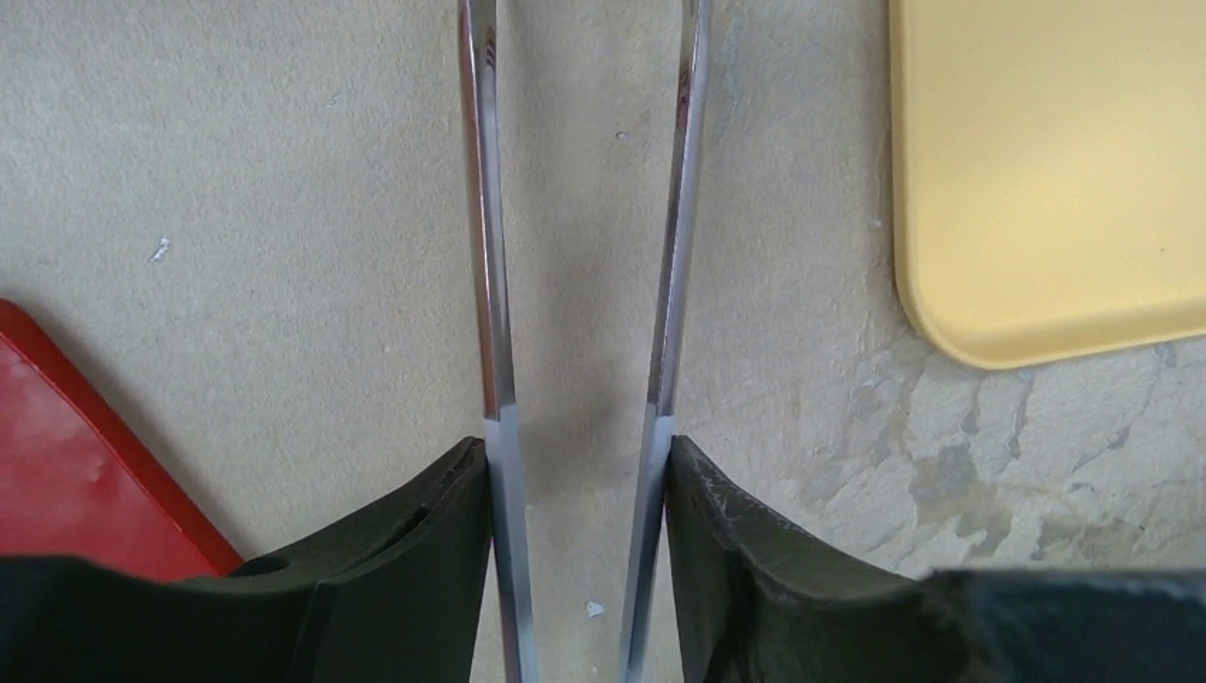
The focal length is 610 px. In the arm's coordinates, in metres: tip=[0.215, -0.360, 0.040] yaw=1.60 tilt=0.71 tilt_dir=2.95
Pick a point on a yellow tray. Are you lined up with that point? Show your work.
Yellow tray: at (1048, 88)
Where the gripper would land, going straight down: (566, 421)
Offset right in the image ≈ 0.144 m
Offset up in the image ≈ 0.098 m
Image right, in the arm's axes = (cos(yaw), sin(yaw)) = (cos(1.60), sin(1.60)) = (-0.029, 1.000)
Image up, in the arm's axes = (-sin(yaw), cos(yaw)) = (-1.000, -0.029)
Move = offset right × image right + offset up × image up = 0.144 × (-0.029, 1.000) + 0.098 × (-1.000, -0.029) = (-0.102, 0.141) m
Target = tip + move = (0.215, -0.360) + (-0.102, 0.141) = (0.113, -0.219) m
Length of the move = √((-0.102)² + 0.141²) = 0.174 m
Lined up (within 0.02 m)? 0.174 ≥ 0.02, so no
